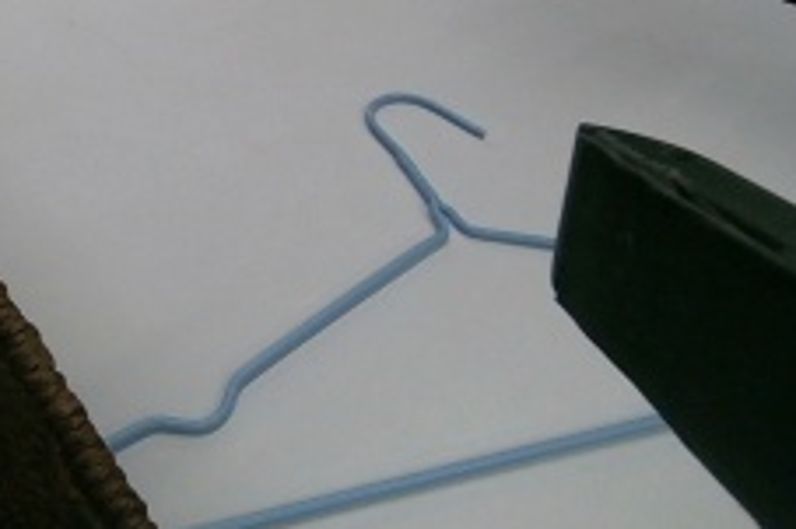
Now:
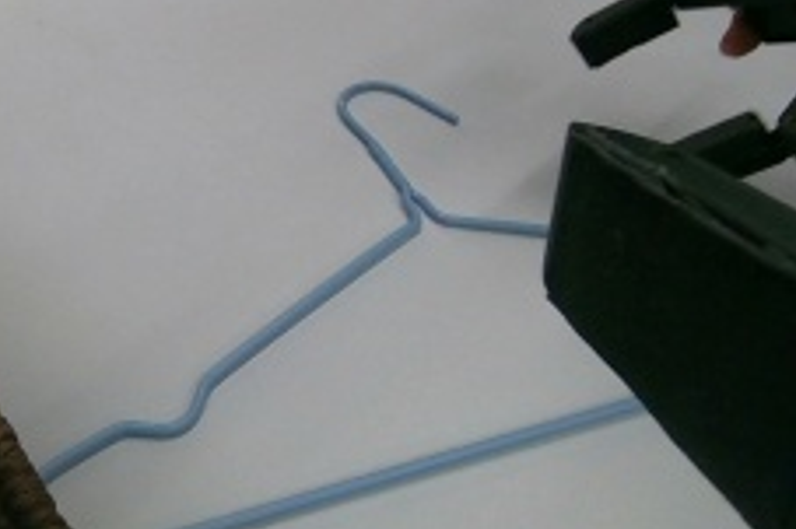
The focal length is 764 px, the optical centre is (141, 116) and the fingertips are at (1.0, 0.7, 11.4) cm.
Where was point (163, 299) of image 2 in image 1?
[192, 298]
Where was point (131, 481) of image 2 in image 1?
[163, 475]
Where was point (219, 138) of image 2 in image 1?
[247, 142]
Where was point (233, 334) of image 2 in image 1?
[262, 335]
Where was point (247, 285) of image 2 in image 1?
[275, 288]
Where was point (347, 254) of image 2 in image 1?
[375, 261]
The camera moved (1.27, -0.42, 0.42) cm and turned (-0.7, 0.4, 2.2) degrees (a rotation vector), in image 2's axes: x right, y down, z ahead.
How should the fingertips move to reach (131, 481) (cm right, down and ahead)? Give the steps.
Match in image 1: (163, 475)
Lens distortion: small
Corrected for the turn = (163, 475) rotated by (0.7, -0.4, -2.2) degrees = (171, 463)
Disparity in x = 171 − 131 = 40 px
Pixels from centre = 171 − 141 = 30 px
Depth = (focal length × move right − pixels from centre × move ahead) / disparity = (764 × 1.27 − 30 × 0.42) / 40 = (970.28 − 12.6) / 40 = 957.68 / 40 = 23.9 cm
Right of the camera = (x − centre x) × depth / focal length = (131 − 141) × 23.9 / 764 = -0.3 cm
Down from the camera = (y − centre y) × depth / focal length = (481 − 116) × 23.9 / 764 = 11.4 cm
From the fingertips = (right, down, depth) − fingertips = (-0.3, 11.4, 23.9) − (1.0, 0.7, 11.4) = (-1.3, 10.7, 12.5) cm
Between the fingers? no
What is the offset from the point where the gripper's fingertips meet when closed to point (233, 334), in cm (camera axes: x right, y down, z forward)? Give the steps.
Match in image 1: (262, 335)
Lens distortion: small
Corrected for the turn = (262, 335) rotated by (0.7, -0.4, -2.2) degrees = (264, 320)
Disparity in x = 264 − 233 = 31 px
Pixels from centre = 264 − 141 = 123 px
Depth = (focal length × move right − pixels from centre × move ahead) / disparity = (764 × 1.27 − 123 × 0.42) / 31 = (970.28 − 51.66) / 31 = 918.62 / 31 = 29.6 cm
Right of the camera = (x − centre x) × depth / focal length = (233 − 141) × 29.6 / 764 = 3.6 cm
Down from the camera = (y − centre y) × depth / focal length = (334 − 116) × 29.6 / 764 = 8.4 cm
From the fingertips = (right, down, depth) − fingertips = (3.6, 8.4, 29.6) − (1.0, 0.7, 11.4) = (2.6, 7.7, 18.2) cm
Between the fingers? no
